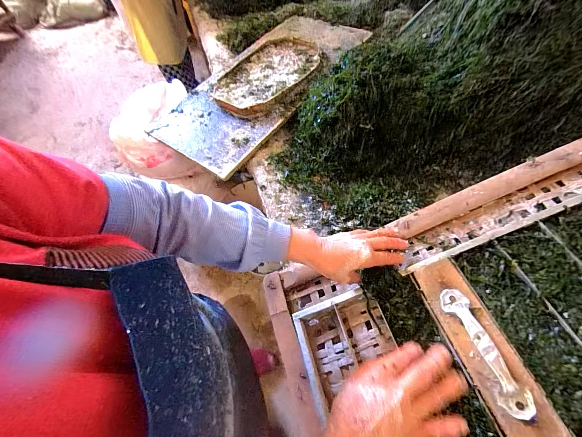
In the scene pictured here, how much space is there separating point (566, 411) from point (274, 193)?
543mm

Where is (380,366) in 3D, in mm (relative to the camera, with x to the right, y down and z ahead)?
(101, 167, 304)

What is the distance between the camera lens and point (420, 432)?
0.920 feet

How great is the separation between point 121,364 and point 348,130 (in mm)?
590

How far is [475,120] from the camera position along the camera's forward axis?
60.5 centimetres

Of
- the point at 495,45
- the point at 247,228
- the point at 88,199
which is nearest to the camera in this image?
the point at 88,199

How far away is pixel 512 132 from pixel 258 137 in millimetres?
592

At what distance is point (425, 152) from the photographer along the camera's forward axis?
0.638 metres

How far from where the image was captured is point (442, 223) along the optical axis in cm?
44.5

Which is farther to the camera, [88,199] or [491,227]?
[491,227]

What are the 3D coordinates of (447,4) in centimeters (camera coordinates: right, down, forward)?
(41.5, -56.5, 70.9)

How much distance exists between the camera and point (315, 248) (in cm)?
37.4

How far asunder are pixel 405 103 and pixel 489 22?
0.241 m

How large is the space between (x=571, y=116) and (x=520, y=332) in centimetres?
53.6

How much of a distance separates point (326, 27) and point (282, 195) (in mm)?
701

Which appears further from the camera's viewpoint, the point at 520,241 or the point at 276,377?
the point at 276,377

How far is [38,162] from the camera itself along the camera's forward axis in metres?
0.202

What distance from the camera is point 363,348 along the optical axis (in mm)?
403

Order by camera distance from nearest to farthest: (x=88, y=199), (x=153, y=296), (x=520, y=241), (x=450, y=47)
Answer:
(x=153, y=296)
(x=88, y=199)
(x=520, y=241)
(x=450, y=47)

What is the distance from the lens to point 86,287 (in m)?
0.166

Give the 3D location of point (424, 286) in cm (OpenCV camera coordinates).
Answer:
(19.2, 9.7, 38.5)

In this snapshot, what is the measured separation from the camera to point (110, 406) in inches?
5.83
